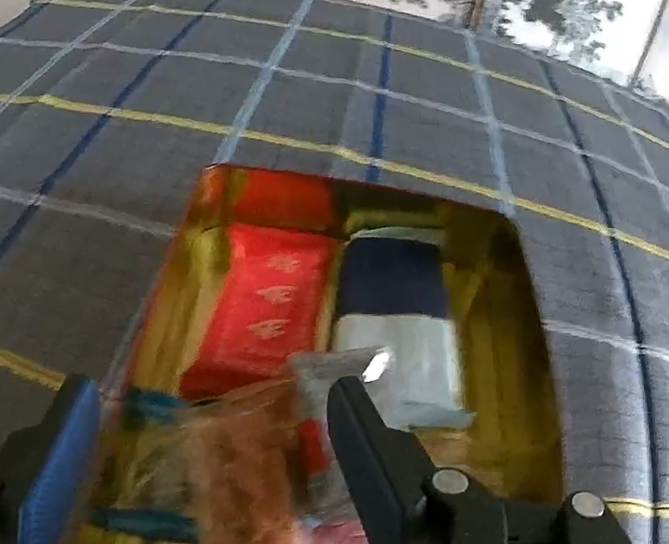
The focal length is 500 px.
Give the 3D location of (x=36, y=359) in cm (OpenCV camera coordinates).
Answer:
(-14.4, 4.5, 20.7)

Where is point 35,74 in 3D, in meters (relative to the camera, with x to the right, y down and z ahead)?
(-0.267, -0.185, 0.365)

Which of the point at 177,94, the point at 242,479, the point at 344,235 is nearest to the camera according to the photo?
the point at 242,479

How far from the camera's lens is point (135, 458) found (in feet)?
0.587

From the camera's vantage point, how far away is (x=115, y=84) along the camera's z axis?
1.204 feet

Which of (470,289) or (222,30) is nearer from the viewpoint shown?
(470,289)

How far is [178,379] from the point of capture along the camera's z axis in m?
0.219

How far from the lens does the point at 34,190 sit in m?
0.276

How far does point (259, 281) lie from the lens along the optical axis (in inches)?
9.59

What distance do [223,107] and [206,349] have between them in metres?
0.226

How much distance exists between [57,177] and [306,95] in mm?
214

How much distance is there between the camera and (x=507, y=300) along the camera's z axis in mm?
258

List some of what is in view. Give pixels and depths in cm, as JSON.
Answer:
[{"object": "red packet", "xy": [268, 308], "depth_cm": 23.6}, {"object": "tin", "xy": [537, 340], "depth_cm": 22.0}]

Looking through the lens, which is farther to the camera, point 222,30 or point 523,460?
point 222,30

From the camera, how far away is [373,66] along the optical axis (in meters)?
0.454

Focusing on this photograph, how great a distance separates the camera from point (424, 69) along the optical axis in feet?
1.544

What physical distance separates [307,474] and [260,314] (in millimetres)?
92

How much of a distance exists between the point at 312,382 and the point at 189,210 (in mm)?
109
